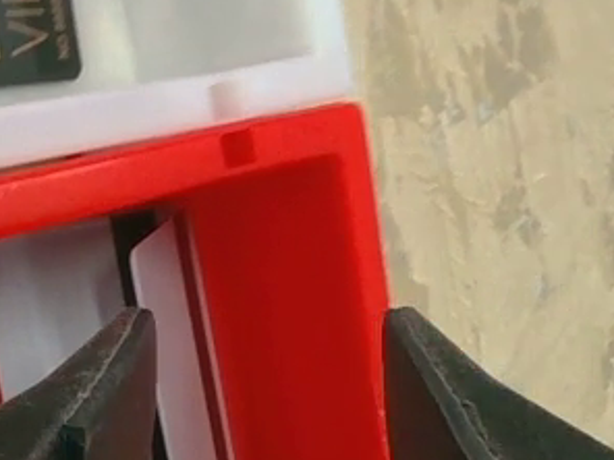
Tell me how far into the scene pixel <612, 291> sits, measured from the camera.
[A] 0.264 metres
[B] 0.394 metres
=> B
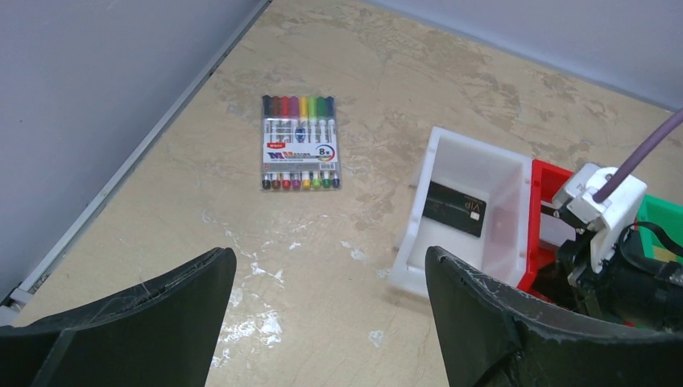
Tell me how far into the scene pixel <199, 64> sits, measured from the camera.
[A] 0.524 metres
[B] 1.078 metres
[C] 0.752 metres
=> A
